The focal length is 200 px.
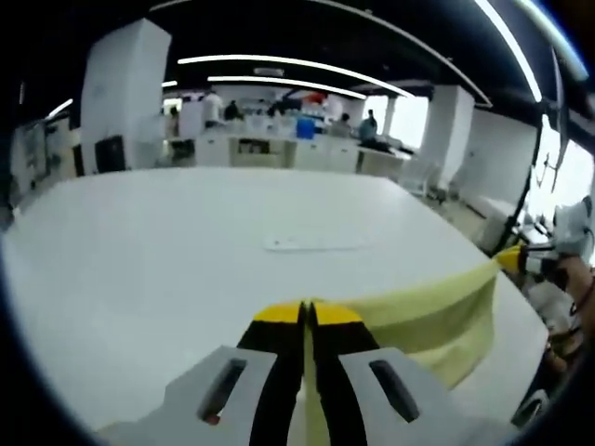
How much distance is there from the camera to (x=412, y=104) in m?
4.324

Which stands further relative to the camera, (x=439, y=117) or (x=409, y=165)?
(x=439, y=117)

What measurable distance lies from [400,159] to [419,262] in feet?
7.947

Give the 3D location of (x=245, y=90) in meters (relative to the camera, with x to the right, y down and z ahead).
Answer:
(-1.987, -4.308, 5.430)

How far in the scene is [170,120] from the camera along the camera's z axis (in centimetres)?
168.2

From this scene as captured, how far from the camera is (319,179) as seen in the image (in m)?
0.869

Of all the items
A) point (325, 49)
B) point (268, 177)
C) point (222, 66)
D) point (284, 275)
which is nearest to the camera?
point (284, 275)

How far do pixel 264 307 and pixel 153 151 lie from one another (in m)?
2.699

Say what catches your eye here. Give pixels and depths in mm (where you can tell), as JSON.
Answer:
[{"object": "yellow garment", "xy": [429, 321]}, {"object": "template", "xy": [316, 243], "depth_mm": 445}, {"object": "white bench", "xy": [167, 251], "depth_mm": 336}]

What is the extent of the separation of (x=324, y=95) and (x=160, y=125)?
19.085 feet

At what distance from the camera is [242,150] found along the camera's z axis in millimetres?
4363

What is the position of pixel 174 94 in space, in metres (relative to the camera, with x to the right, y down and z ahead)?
(-4.211, -4.004, 4.364)

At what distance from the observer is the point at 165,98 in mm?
4324

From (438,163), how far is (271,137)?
3.557 m

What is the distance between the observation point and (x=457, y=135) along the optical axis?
296.7 cm

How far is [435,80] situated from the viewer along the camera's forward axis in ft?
9.745

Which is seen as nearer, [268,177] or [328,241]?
[328,241]

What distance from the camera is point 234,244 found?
401mm
